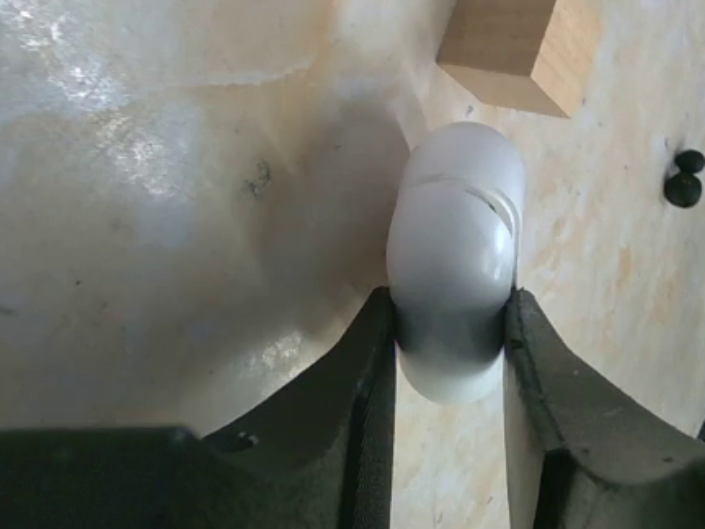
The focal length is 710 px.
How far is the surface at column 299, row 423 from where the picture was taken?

It's about 3.3 inches away.

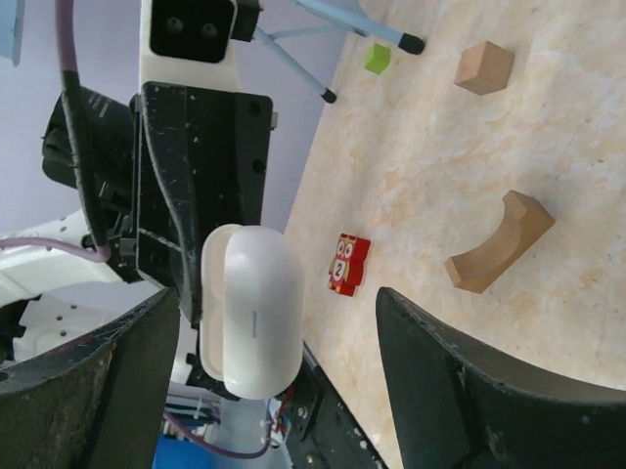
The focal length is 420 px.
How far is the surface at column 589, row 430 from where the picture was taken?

It's about 1.9 inches away.

